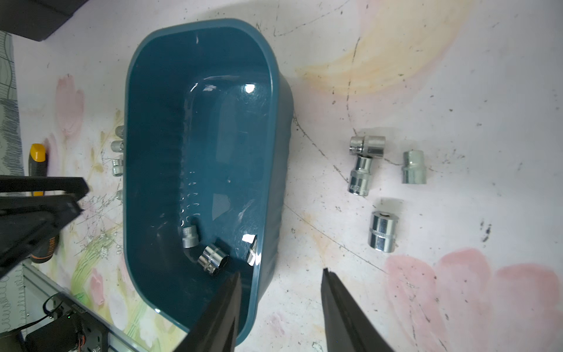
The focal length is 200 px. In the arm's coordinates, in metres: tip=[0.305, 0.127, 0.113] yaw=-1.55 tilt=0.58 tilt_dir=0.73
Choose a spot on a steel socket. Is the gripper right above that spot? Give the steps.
Steel socket: pixel (358, 187)
Going straight down, the gripper lands at: (322, 225)
Offset right in the image ~ 0.033 m
Offset up in the image ~ 0.037 m
Image right, in the arm's axes = (cos(yaw), sin(yaw)) = (cos(-1.55), sin(-1.55)) = (0.021, -1.000)
Image up, in the arm's axes = (-sin(yaw), cos(yaw)) = (1.000, 0.021)
Move = offset right * image right + offset up * image up = 0.033 * (0.021, -1.000) + 0.037 * (1.000, 0.021) = (0.038, -0.032) m
Goal = tip + move = (0.305, 0.127) + (0.038, -0.032) = (0.343, 0.095) m
Length of the move = sqrt(0.038**2 + (-0.032)**2) = 0.050 m
Lined up (within 0.02 m)? 0.050 >= 0.02, so no
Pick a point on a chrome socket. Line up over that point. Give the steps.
Chrome socket: pixel (384, 220)
Going straight down, the gripper lands at: (322, 225)
Offset right in the image ~ 0.051 m
Offset up in the image ~ 0.014 m
Image right, in the arm's axes = (cos(yaw), sin(yaw)) = (cos(-1.55), sin(-1.55)) = (0.021, -1.000)
Image up, in the arm's axes = (-sin(yaw), cos(yaw)) = (1.000, 0.021)
Move = offset right * image right + offset up * image up = 0.051 * (0.021, -1.000) + 0.014 * (1.000, 0.021) = (0.015, -0.051) m
Goal = tip + move = (0.305, 0.127) + (0.015, -0.051) = (0.320, 0.076) m
Length of the move = sqrt(0.015**2 + (-0.051)**2) = 0.053 m
Lined up to begin with (within 0.02 m)? 0.053 >= 0.02, so no
